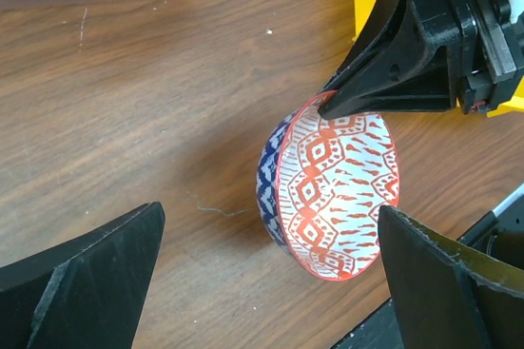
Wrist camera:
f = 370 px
Tell me: does a rightward step of the gripper take it away from the small bowl at column 326, row 175?
Answer: Nope
Does pushing the gripper 4.1 centimetres ahead make its fingertips overshoot the small bowl at column 326, row 175?
Answer: Nope
